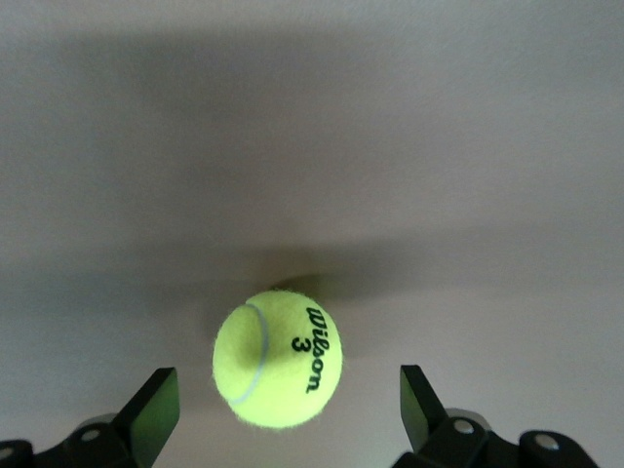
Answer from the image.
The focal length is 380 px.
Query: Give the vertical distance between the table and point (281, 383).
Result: It's 0.058 metres up.
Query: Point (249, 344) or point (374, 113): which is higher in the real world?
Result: It's point (249, 344).
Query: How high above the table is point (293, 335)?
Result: Its height is 0.043 metres.
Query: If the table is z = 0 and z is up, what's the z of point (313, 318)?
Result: It's 0.031 metres up.
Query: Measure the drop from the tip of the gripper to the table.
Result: I'd estimate 0.059 metres.
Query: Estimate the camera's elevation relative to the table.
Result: The camera is at 0.171 metres.
